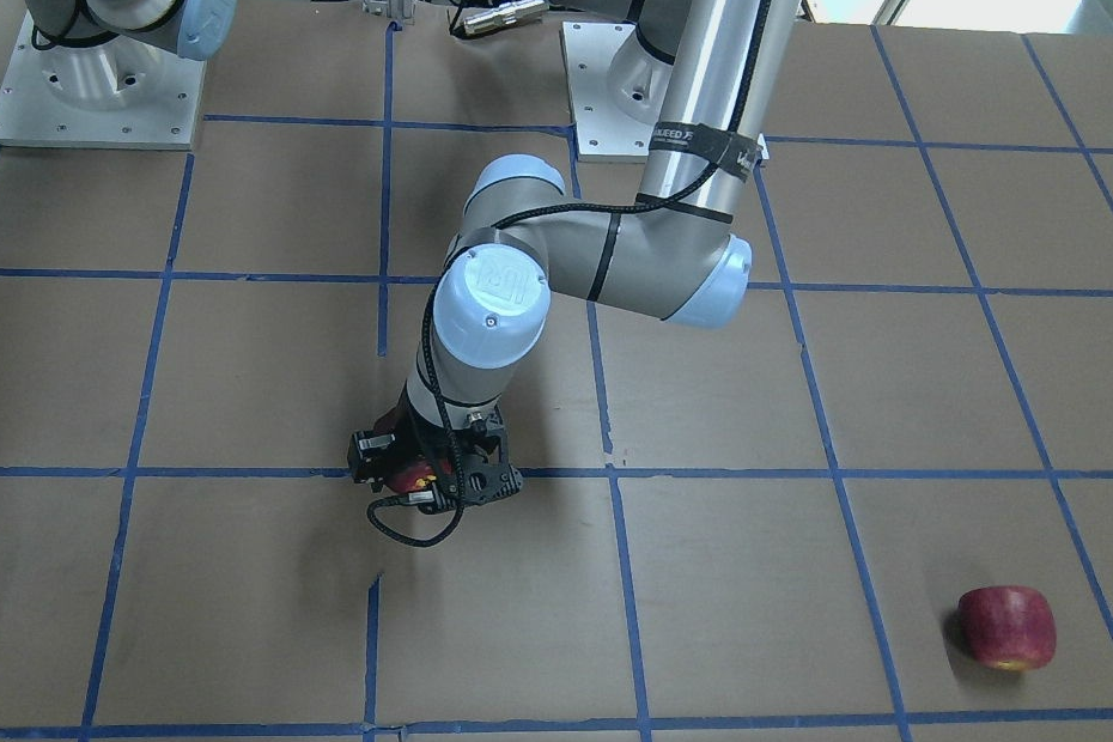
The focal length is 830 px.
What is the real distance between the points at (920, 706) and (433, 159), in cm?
79.0
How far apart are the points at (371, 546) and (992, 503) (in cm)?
64.5
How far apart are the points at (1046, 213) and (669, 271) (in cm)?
75.8
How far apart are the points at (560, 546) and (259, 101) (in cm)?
69.3
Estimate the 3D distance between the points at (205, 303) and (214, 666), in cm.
39.4
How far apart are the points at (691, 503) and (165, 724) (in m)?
0.539
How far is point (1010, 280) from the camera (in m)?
1.010
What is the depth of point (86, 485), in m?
0.834
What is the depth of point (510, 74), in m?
1.142
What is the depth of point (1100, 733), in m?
0.763
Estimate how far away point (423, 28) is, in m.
1.182
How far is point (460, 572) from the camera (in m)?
0.804
